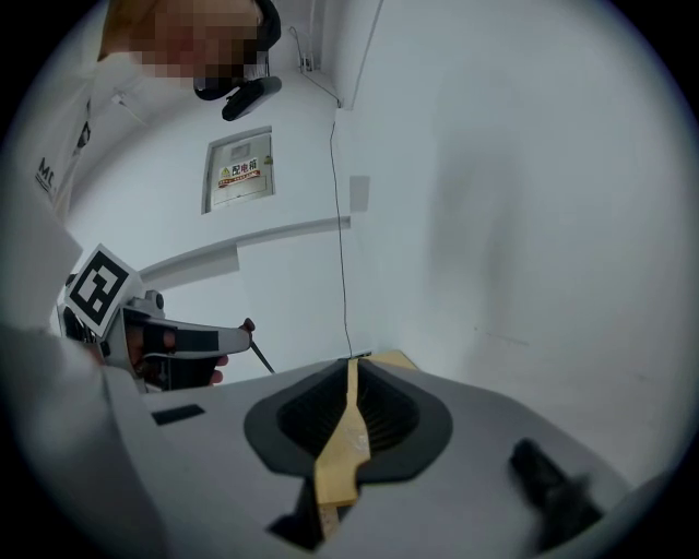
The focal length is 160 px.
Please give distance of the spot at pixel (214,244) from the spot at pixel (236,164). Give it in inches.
21.6 in.
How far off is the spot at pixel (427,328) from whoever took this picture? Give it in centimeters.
51.4 cm.
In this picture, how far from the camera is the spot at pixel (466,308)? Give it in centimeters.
33.2 cm.
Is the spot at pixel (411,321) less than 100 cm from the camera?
Yes.
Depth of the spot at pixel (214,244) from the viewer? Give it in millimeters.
784 mm.
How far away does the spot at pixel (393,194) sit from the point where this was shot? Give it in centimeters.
57.0 cm.
